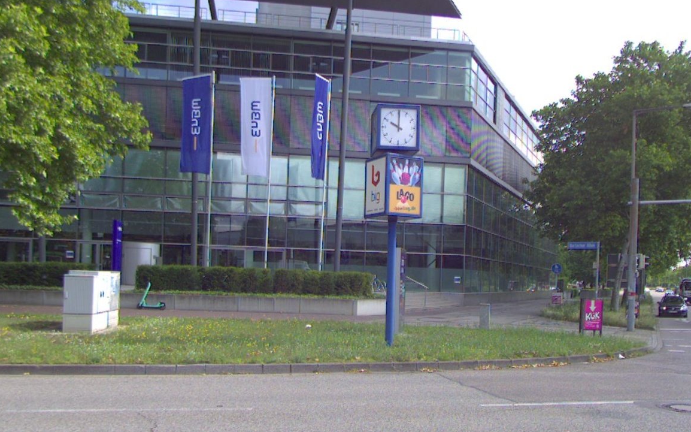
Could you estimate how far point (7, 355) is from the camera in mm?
11169

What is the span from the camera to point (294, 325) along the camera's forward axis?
22587 millimetres

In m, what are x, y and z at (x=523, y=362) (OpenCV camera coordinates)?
(4.11, 3.27, 13.54)

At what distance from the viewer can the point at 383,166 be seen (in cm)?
4004

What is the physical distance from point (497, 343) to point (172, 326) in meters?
10.7

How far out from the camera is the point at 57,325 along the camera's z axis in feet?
64.0

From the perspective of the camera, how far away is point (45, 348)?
12.3 meters

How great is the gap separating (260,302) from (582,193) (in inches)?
772

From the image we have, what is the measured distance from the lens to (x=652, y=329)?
28.2 m

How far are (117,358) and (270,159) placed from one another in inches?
694

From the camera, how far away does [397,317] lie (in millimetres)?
28073

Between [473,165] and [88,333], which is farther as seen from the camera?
[473,165]

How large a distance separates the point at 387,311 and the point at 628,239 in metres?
27.4

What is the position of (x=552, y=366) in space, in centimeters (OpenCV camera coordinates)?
(487, 340, 1370)

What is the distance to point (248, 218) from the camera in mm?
38731

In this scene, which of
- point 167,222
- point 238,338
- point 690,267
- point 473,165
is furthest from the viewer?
point 690,267

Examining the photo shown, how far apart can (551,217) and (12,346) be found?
1295 inches

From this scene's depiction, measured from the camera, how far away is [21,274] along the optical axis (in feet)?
79.5

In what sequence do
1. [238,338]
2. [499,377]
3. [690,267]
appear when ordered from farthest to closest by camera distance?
[690,267]
[238,338]
[499,377]

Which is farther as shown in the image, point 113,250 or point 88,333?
point 113,250

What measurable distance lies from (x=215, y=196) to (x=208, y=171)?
4253 millimetres

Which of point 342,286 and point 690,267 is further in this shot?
point 690,267

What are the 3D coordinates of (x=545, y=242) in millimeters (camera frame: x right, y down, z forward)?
(12475, 1640, 37207)
